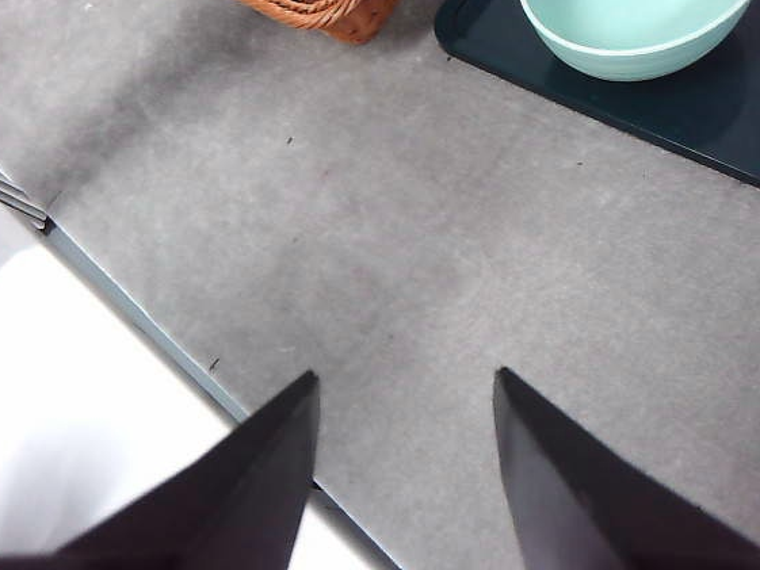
Query: What forward distance along the tool axis separates the fingertips from the dark tray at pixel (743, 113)?
Result: 21.8 cm
Query: What forward distance along the tool axis separates the fingertips from the teal bowl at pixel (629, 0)?
Result: 28.9 cm
Query: Left or right of the gripper: the teal bowl?
Result: right
